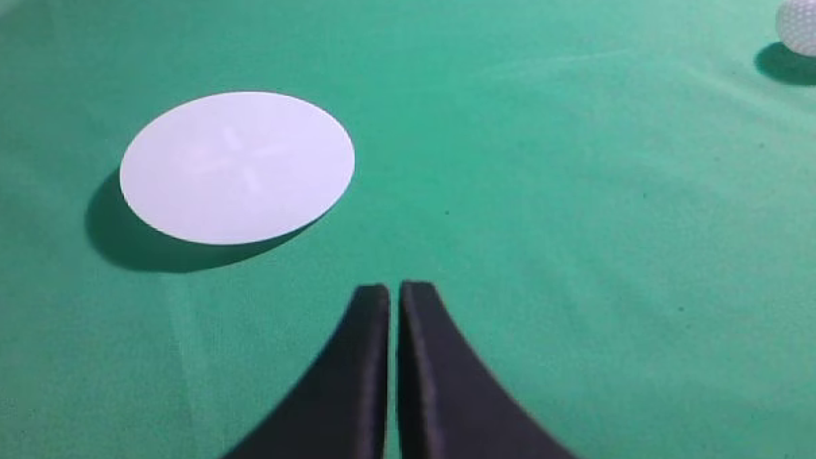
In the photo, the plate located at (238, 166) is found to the left of the gripper.
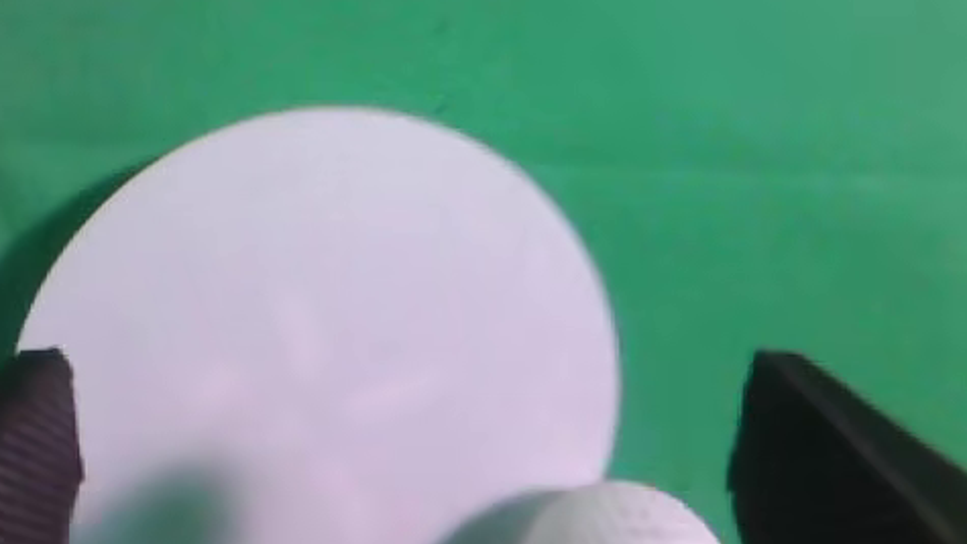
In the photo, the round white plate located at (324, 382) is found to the left of the gripper.
